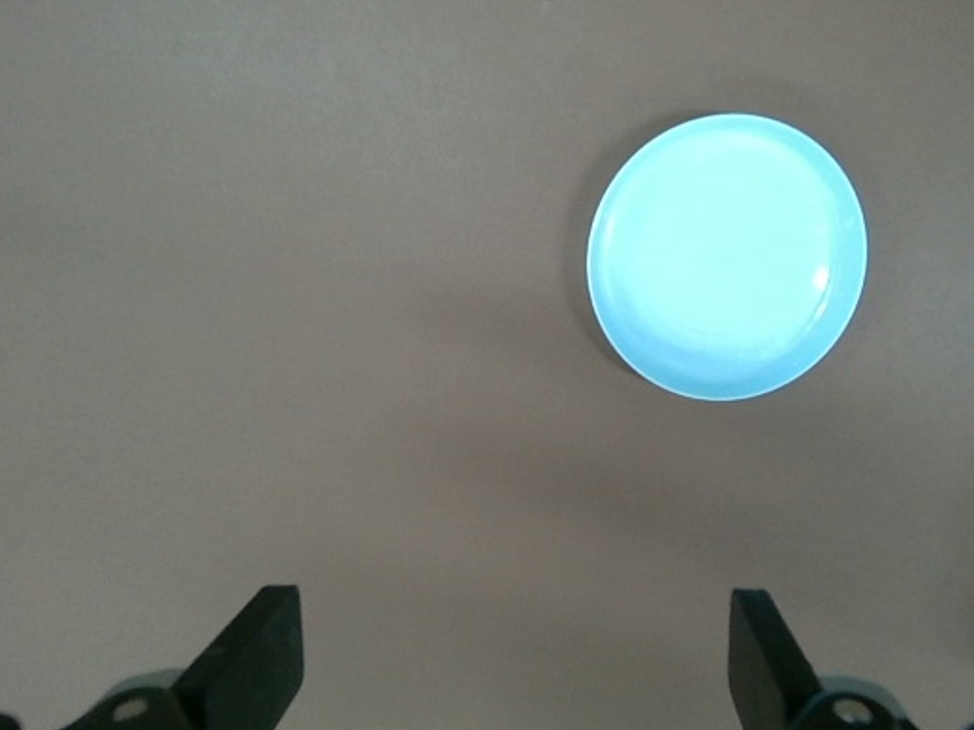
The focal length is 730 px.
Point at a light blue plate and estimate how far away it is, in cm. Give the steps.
Position in the image: (728, 241)
Edges: (726, 115), (726, 399)
Span in pixels = 399 - 115 = 284 px
Real span ~ 18.6 cm
Depth = focal length * real span / span in pixels = 730 * 18.6 / 284 = 47.8 cm
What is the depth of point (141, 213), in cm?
46.2
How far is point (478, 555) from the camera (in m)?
0.522
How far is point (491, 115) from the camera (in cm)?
46.5
